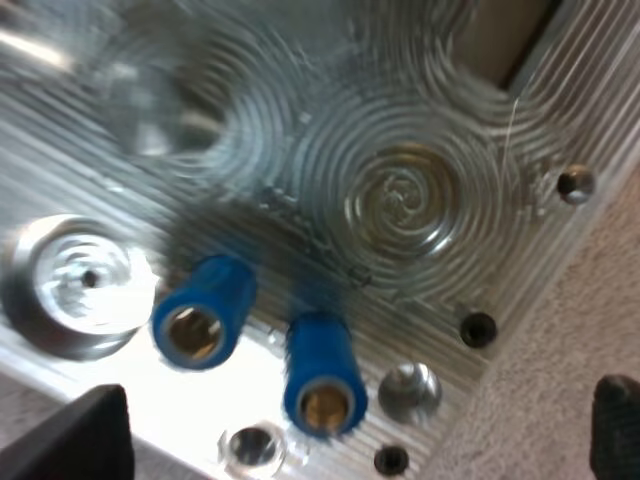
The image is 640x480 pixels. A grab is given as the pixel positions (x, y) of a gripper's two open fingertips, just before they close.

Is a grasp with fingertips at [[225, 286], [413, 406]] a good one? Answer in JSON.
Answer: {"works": false, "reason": "blocked"}

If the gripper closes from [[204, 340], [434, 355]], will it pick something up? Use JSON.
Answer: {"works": false, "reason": "blocked"}

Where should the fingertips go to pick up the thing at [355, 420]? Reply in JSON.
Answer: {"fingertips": [[302, 447], [340, 250]]}

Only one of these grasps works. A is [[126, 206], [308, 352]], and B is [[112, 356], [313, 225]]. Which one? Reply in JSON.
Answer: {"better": "B", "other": "blocked"}

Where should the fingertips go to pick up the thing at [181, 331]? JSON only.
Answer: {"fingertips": [[140, 356], [289, 228]]}

